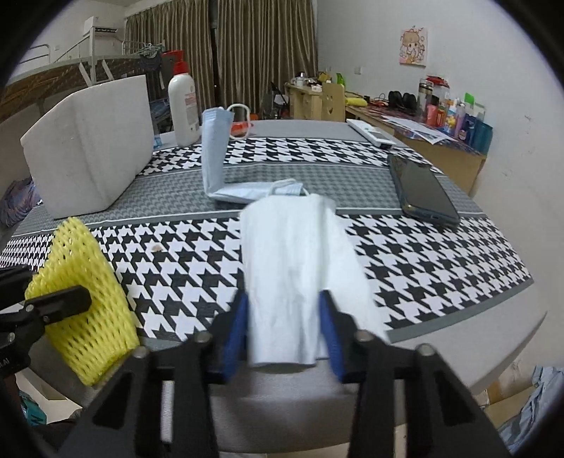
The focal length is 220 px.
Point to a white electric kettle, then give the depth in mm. I'd need a view that shows the white electric kettle, and this one doesn't.
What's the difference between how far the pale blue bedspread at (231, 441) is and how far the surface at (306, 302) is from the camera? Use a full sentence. I can't answer that: there isn't a pale blue bedspread in the photo.
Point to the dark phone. (423, 190)
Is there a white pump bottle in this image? yes
